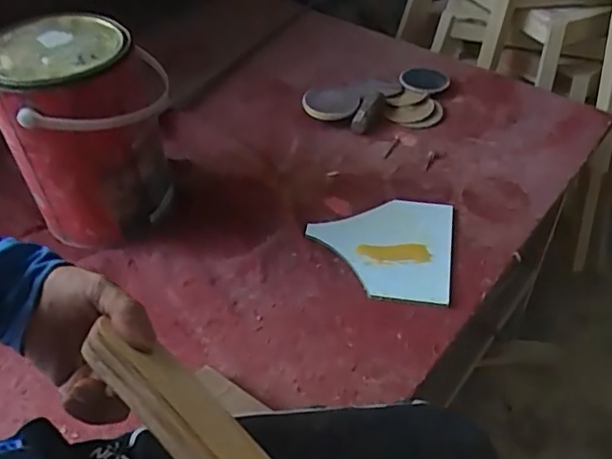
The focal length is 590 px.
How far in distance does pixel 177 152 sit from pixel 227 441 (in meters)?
0.628

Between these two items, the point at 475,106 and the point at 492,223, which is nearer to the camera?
the point at 492,223

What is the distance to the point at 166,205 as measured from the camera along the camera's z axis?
2.821 ft

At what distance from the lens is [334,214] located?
0.840 meters

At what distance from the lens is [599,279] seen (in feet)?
5.166

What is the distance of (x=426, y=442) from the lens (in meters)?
0.518

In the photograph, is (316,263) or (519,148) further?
(519,148)

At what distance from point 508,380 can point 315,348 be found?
34.97 inches

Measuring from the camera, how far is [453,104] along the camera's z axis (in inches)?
41.94

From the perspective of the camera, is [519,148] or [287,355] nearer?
[287,355]

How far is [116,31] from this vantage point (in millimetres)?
719

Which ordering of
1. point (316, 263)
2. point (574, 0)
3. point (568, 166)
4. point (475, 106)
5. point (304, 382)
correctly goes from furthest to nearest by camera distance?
point (574, 0) > point (475, 106) > point (568, 166) > point (316, 263) > point (304, 382)

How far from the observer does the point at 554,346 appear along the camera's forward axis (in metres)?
1.491

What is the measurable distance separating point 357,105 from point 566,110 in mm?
393

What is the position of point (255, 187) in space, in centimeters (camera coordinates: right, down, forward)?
(-7.4, -6.2, 89.3)

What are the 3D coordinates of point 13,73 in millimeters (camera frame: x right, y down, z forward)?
(-312, -167, 672)

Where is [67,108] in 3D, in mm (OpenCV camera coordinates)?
(-254, -129, 664)

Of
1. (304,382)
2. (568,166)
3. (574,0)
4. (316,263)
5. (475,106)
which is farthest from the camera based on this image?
(574,0)

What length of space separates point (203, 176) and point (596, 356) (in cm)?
114.0

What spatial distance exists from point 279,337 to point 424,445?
0.767 ft

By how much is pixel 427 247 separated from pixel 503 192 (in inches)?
7.39

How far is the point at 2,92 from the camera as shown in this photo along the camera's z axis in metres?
0.658

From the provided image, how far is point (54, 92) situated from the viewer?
0.653 m
